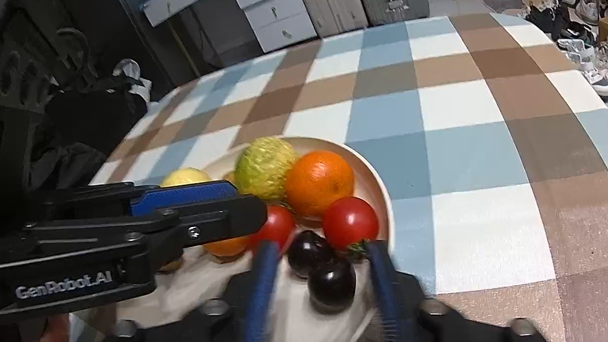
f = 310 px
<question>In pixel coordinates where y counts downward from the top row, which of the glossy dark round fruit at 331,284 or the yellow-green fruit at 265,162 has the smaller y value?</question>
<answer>the yellow-green fruit</answer>
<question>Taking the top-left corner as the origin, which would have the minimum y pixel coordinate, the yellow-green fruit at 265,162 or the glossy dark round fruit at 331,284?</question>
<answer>the yellow-green fruit</answer>
